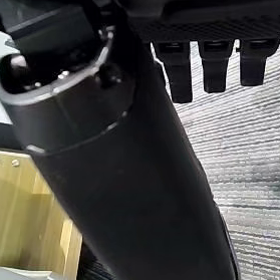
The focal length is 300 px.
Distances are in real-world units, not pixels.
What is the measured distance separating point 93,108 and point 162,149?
1.8 cm

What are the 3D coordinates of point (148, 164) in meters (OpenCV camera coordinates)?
(0.002, 0.005, 0.066)

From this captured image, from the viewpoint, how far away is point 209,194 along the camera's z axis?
77mm

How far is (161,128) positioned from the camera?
6.6cm

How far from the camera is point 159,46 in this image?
10.5 centimetres

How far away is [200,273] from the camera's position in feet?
0.255

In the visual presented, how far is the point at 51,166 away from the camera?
0.215 ft

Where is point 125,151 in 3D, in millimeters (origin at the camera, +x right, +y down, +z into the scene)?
(-3, 2, 64)

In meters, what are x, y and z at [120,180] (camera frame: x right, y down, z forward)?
(-0.004, 0.008, 0.066)

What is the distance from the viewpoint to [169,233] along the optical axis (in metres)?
0.072

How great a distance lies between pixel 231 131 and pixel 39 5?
0.776ft

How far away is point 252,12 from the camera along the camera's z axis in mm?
54

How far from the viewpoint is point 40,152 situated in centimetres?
6.4

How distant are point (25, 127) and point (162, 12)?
0.034 meters

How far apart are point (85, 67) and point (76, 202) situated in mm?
29

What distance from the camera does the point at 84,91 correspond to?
0.187 ft
